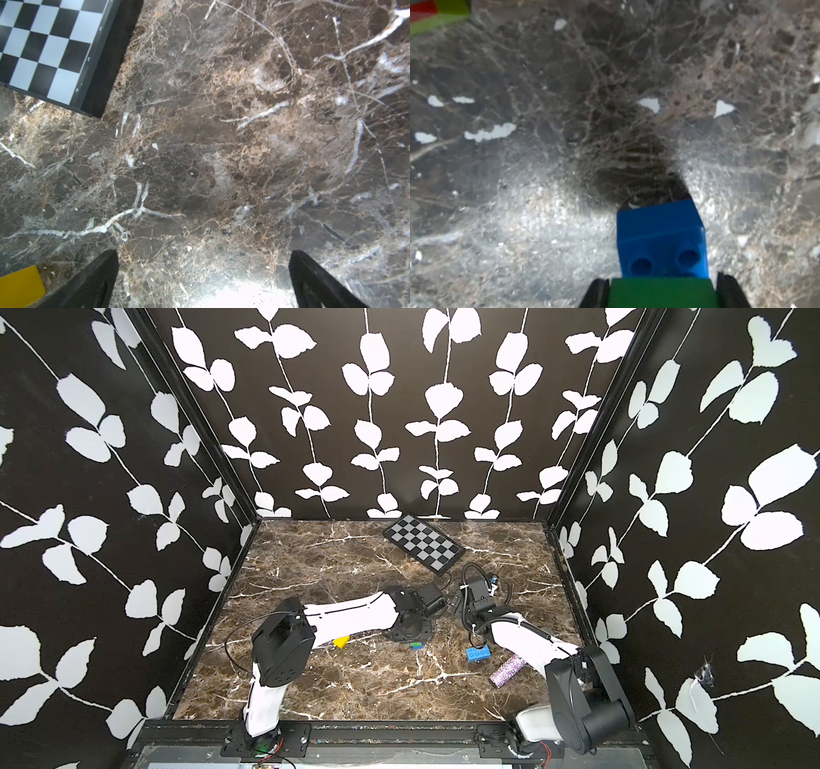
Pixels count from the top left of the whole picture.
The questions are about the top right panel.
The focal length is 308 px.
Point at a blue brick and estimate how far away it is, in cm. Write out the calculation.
Location: (662, 239)
Endpoints: (617, 246), (705, 238)
Apparent span = √((705 − 617)² + (246 − 238)²) = 88 px
Actual span ≈ 3.1 cm
Distance = focal length × actual span ÷ apparent span = 308 × 3.1 ÷ 88 = 10.9 cm
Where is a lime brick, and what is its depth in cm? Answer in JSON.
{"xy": [452, 4], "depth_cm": 9.1}
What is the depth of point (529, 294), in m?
0.13
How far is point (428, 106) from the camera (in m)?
0.11
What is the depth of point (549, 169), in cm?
11.7
